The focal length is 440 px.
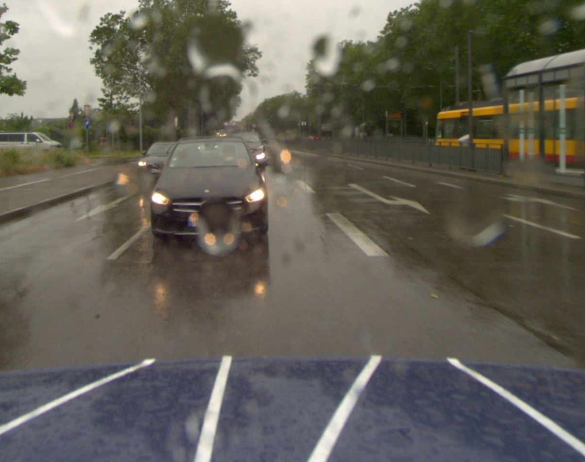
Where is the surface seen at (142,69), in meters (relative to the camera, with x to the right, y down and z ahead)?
(-14.95, -15.68, 39.93)

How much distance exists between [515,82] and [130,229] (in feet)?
35.5

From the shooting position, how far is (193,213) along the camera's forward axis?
234 inches

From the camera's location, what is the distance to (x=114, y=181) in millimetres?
14752

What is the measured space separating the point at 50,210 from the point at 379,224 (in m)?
7.33

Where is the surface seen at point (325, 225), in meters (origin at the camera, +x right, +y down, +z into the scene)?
(0.53, -0.13, 8.19)

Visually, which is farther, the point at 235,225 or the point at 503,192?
the point at 503,192

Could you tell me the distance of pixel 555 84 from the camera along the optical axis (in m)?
11.2

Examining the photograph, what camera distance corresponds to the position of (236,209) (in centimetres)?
613

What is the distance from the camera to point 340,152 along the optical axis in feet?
99.5

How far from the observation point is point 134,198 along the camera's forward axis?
11686 mm

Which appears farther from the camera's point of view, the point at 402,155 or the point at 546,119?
the point at 402,155

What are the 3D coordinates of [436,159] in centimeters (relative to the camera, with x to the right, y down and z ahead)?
(519, -272, 1719)

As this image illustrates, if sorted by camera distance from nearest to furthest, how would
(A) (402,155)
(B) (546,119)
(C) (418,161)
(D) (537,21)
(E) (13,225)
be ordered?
(E) (13,225) → (B) (546,119) → (C) (418,161) → (A) (402,155) → (D) (537,21)

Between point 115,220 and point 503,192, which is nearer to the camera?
point 115,220

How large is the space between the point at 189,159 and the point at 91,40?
43240mm

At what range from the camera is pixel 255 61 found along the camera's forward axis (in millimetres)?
45364

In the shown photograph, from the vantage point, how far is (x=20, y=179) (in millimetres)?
14384

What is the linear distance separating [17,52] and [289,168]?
12.0 metres

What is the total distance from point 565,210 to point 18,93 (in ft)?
53.0

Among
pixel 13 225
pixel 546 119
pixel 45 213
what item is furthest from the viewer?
pixel 546 119

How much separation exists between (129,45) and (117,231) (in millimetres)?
42438

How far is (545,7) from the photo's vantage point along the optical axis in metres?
36.6
